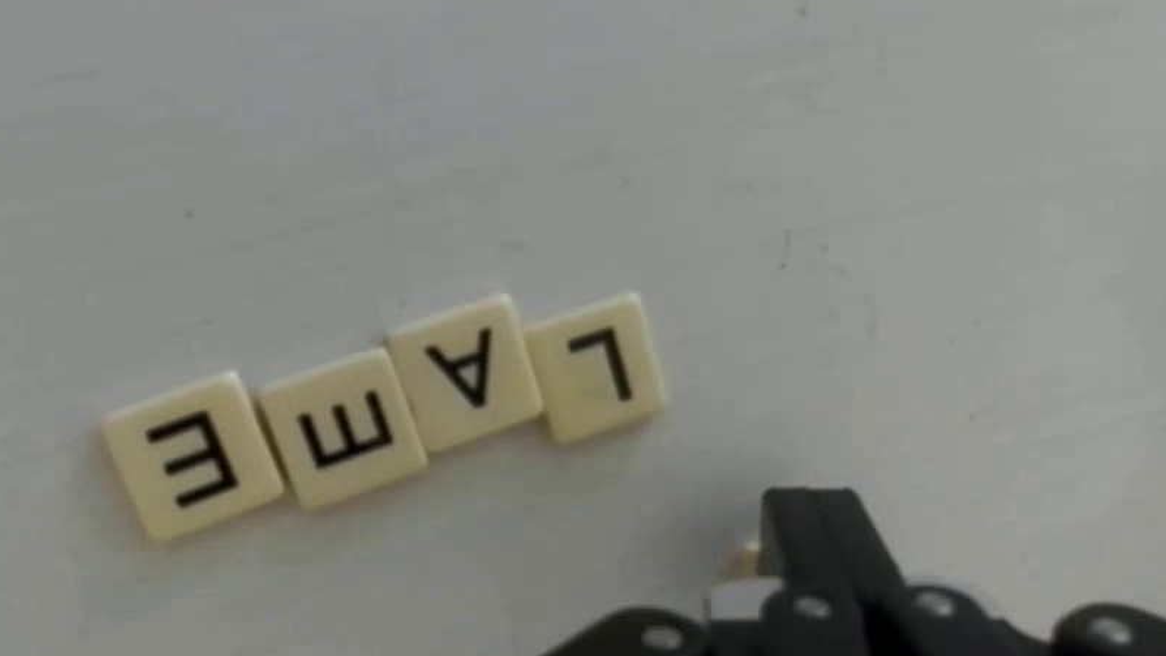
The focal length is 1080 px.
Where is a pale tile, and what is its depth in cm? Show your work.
Location: (346, 439)
Edge pixels: (278, 452), (407, 406)
Size in the image = sqrt((407 - 278)**2 + (452 - 406)**2) = 137 px
Physical size ~ 1.9 cm
Distance from the camera = focal length * physical size / size in the image = 1080 * 1.9 / 137 = 15.0 cm
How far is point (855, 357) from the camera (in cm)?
18.0
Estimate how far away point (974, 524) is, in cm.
19.2
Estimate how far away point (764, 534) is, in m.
0.159
